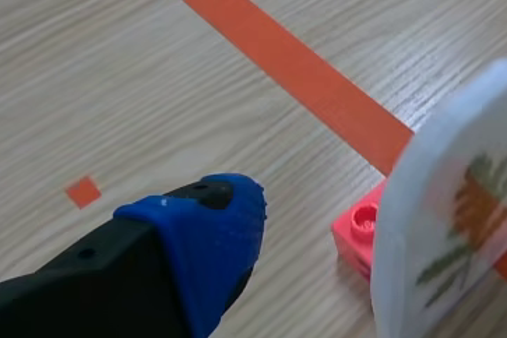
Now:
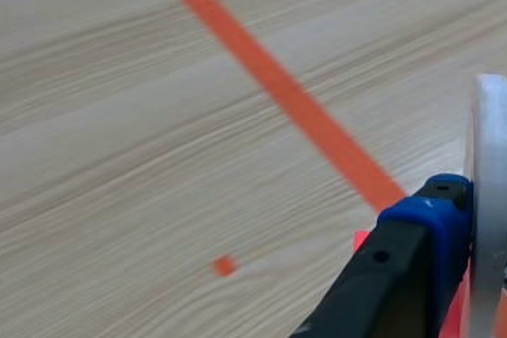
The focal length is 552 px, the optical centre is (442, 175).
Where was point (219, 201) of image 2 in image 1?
[74, 105]
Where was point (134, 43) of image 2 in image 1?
out of view
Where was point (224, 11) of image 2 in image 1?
out of view
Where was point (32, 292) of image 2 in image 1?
out of view
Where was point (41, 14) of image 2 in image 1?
out of view
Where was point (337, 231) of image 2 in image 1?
[241, 127]
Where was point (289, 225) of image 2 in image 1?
[174, 126]
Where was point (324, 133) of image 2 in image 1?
[217, 1]
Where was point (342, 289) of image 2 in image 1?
on the gripper
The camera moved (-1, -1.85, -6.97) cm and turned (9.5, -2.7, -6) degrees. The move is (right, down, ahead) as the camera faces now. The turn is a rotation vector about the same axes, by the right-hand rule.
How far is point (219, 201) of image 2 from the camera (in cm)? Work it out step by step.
Match in image 1: (74, 105)
Lens distortion: small
Without the rotation = (74, 105) rotated by (-9.5, 2.7, 6) degrees = (119, 162)
Disparity in x = 119 - 219 = -100 px
Pixels from centre = 119 - 442 = -323 px
Depth = (focal length * move right - pixels from centre * move ahead) / disparity = (552 * (-1) - (-323) * (-6.97)) / (-100) = (-552 - 2251.31) / (-100) = -2803.31 / (-100) = 28.0 cm
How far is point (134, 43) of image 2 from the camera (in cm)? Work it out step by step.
Match in image 1: out of view, so can't triangulate
Estimated depth ≈ 35.2 cm
